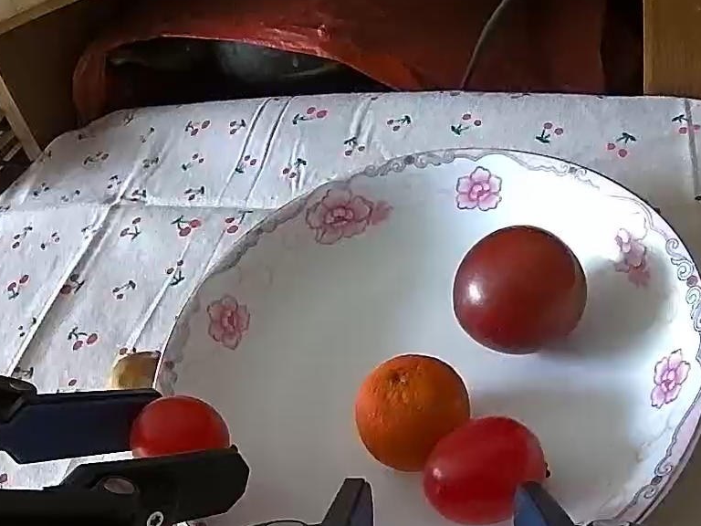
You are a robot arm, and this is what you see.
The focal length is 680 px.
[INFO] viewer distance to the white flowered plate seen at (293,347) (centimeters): 24.8
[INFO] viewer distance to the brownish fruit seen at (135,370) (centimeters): 24.1
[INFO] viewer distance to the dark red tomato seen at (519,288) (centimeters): 20.6
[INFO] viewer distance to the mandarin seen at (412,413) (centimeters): 19.2
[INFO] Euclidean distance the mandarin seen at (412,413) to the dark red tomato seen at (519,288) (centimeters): 5.0
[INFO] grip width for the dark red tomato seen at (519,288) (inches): 1.7
